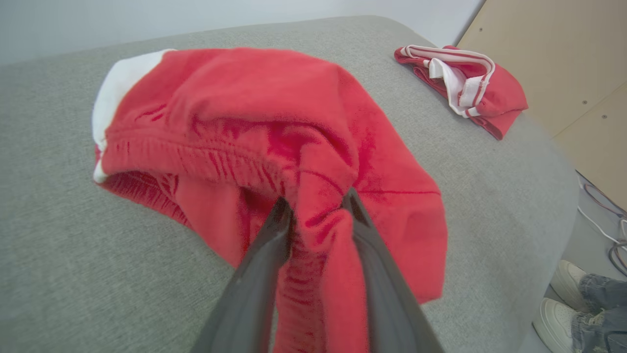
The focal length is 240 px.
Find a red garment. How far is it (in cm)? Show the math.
Position in the image: (482, 89)
Edge pixels: (448, 98), (479, 54)
Size in the image = √((479 − 448)² + (98 − 54)²) = 54 px
Real size ≈ 6.4 cm
Depth = focal length × real size ÷ size in the image = 240 × 6.4 ÷ 54 = 28.4 cm
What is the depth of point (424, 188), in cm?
11.7
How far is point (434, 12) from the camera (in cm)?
79.2
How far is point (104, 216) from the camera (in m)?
0.138
